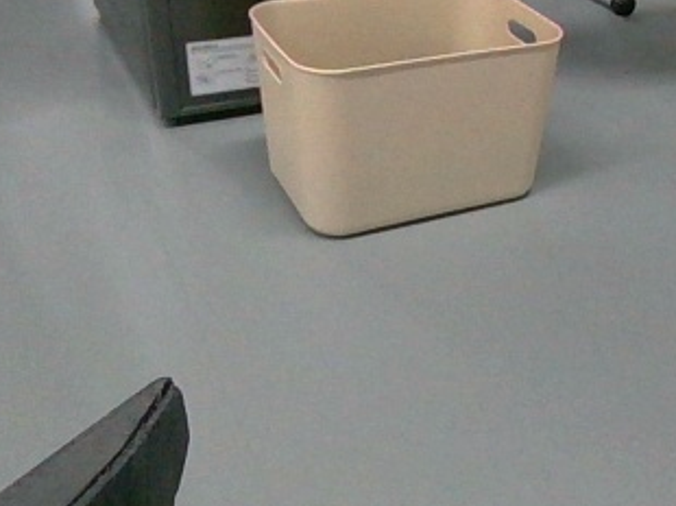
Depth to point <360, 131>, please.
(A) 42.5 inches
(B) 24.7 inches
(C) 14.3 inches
(A)
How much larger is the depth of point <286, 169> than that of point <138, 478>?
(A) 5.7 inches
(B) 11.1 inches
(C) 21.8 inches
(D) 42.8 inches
(D)
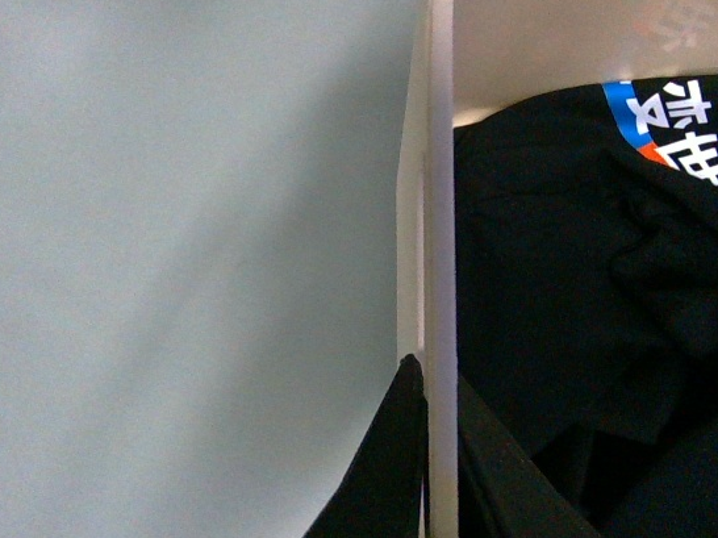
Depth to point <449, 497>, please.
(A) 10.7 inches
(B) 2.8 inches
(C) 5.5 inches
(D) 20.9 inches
(B)
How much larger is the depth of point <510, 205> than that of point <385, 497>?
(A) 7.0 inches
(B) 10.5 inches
(A)
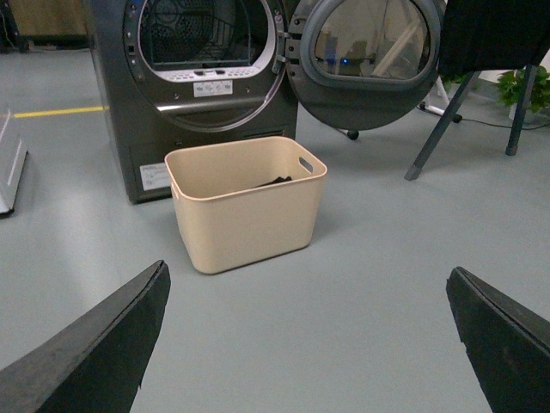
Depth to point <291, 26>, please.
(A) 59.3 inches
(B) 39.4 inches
(B)
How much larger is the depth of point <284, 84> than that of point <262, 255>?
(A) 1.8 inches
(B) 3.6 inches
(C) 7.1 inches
(C)
